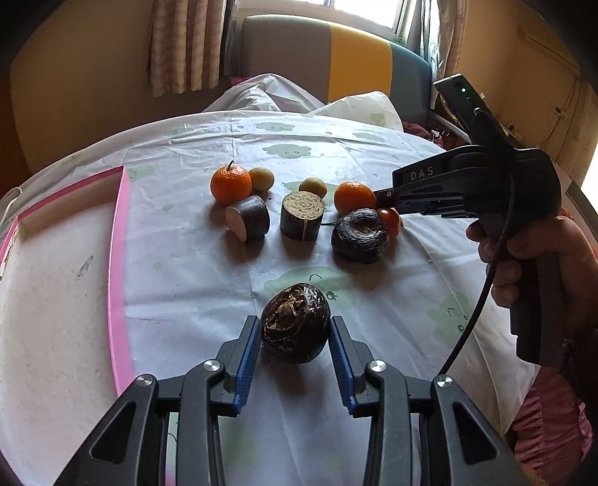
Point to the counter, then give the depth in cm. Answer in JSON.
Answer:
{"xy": [194, 284], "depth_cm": 14.8}

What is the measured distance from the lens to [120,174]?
18.3 cm

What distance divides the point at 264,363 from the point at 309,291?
0.049 metres

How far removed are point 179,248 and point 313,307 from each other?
0.118 meters

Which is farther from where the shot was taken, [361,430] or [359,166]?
[359,166]

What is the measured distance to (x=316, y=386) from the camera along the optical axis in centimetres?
11.6

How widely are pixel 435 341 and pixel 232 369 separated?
14.6 centimetres

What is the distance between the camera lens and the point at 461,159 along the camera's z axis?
97mm

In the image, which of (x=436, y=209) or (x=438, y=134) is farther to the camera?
(x=438, y=134)

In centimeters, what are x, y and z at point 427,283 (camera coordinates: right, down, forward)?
(11.6, 2.0, 17.5)

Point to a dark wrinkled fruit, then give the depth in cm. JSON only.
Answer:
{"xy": [295, 323], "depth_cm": 10.7}

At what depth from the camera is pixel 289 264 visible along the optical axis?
0.559 feet

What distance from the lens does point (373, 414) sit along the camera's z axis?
0.206 feet

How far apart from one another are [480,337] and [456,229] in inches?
5.85

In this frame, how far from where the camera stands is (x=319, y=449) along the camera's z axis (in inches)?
3.63

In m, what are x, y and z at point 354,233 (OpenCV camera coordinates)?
(0.046, -0.021, 0.171)

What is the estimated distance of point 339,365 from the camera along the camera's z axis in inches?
3.46

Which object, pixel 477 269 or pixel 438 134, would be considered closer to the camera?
pixel 477 269

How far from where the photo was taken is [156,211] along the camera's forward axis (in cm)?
18.8
